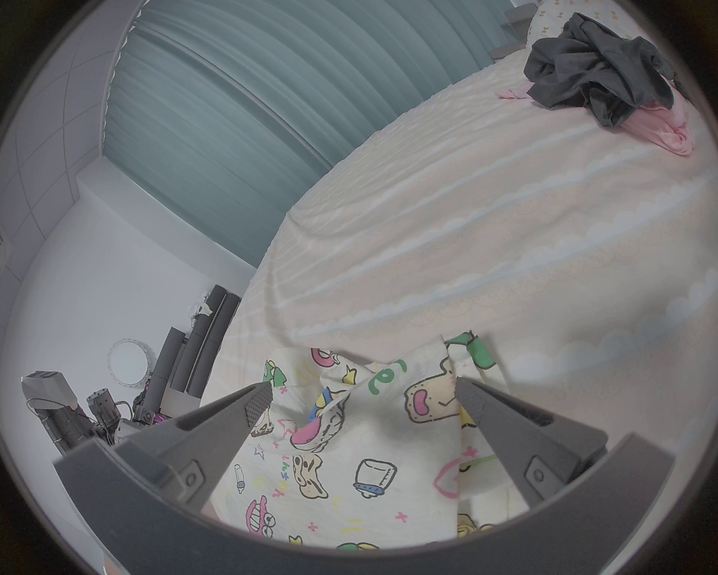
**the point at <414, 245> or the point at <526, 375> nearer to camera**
the point at <526, 375>

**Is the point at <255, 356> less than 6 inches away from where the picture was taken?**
nope

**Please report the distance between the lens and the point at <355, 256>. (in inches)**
approximately 11.4 inches

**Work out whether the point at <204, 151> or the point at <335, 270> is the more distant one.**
the point at <204, 151>

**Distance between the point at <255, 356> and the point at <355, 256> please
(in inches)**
approximately 11.3 inches

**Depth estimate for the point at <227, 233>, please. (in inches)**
approximately 72.9 inches

